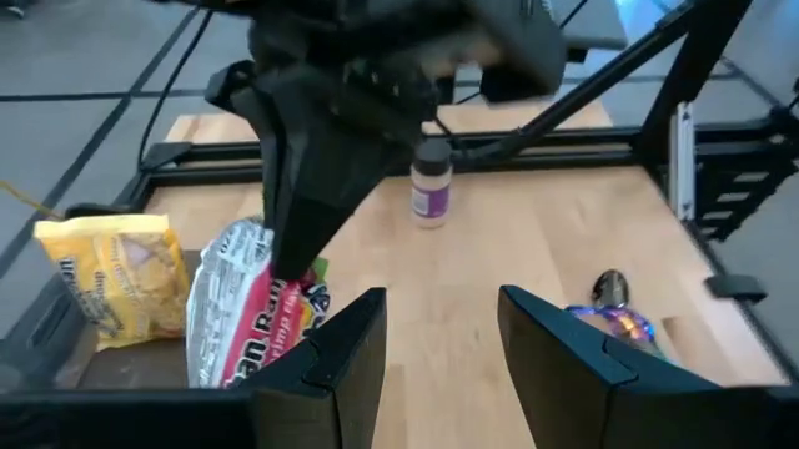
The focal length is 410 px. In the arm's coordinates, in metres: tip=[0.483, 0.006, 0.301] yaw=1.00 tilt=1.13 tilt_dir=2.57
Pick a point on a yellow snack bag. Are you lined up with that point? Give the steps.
Yellow snack bag: at (111, 271)
Spot straight below the gripper: below the picture
Gap right in the picture ≈ -0.279 m
Gap up in the picture ≈ 0.167 m
Picture right, in the arm's axes = (cos(yaw), sin(yaw)) = (cos(1.00), sin(1.00)) = (0.540, 0.841)
Picture up, in the arm's axes = (-sin(yaw), cos(yaw)) = (-0.841, 0.540)
Move = gap right · picture right + gap up · picture up = -0.279 · (0.540, 0.841) + 0.167 · (-0.841, 0.540) = (-0.291, -0.144) m
New position = tip + move = (0.483, 0.006) + (-0.291, -0.144) = (0.192, -0.138) m
Distance to move = √((-0.291)² + (-0.144)²) = 0.325 m
Lined up (within 0.02 m)? 0.325 ≥ 0.02, so no
